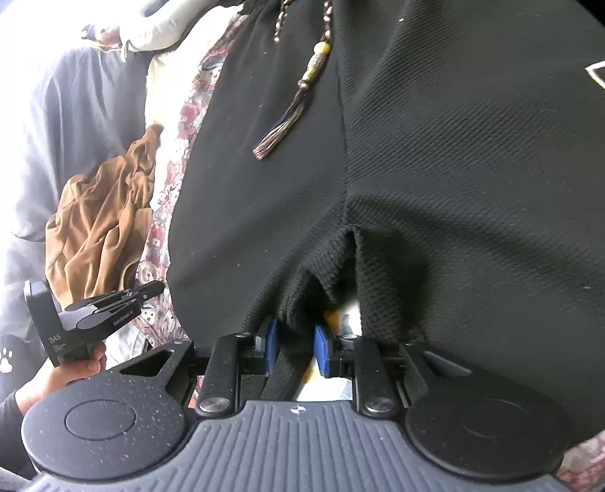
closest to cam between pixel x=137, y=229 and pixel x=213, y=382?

Pixel x=213, y=382

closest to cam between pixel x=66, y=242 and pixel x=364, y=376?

Pixel x=364, y=376

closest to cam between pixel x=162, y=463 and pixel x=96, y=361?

Pixel x=162, y=463

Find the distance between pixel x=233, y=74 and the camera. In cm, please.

28 cm

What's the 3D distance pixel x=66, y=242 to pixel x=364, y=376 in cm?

61 cm

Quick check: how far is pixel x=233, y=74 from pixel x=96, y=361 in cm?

39 cm

